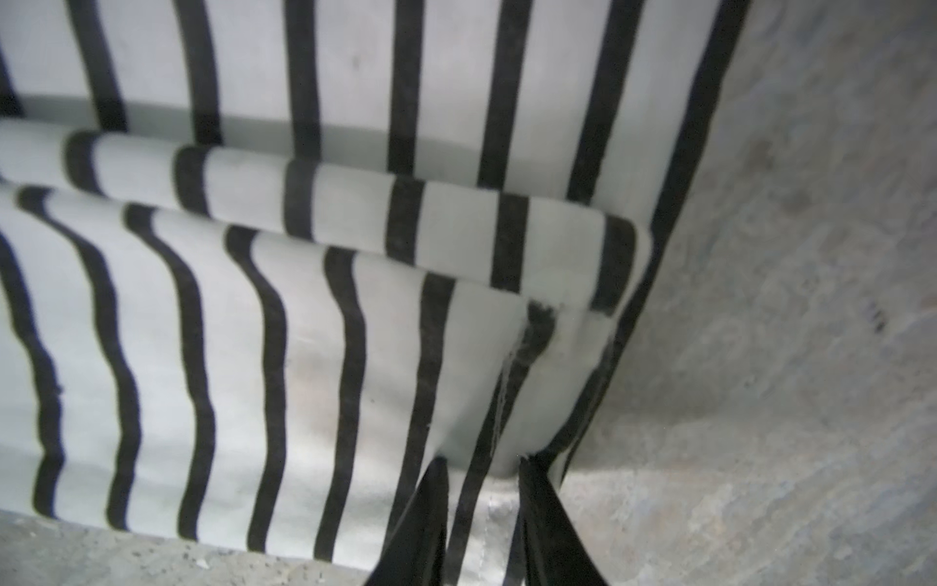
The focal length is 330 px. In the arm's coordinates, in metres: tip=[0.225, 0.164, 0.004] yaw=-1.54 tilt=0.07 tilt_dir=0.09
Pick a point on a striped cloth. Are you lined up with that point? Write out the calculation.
Striped cloth: pixel (213, 379)
Where the gripper would land: (475, 472)
Offset right in the picture ~ -0.070 m
Offset up in the picture ~ 0.030 m
Picture right, in the arm's axes = (cos(yaw), sin(yaw)) = (cos(-1.54), sin(-1.54)) = (0.031, -1.000)
Picture up, in the arm's axes = (-sin(yaw), cos(yaw)) = (1.000, 0.031)
Move = offset right * picture right + offset up * picture up = -0.070 * (0.031, -1.000) + 0.030 * (1.000, 0.031) = (0.028, 0.071) m
New position = tip + move = (0.225, 0.164) + (0.028, 0.071) = (0.253, 0.235) m
Length of the move = sqrt(0.028**2 + 0.071**2) = 0.076 m
Lined up (within 0.02 m)? 0.076 >= 0.02, so no
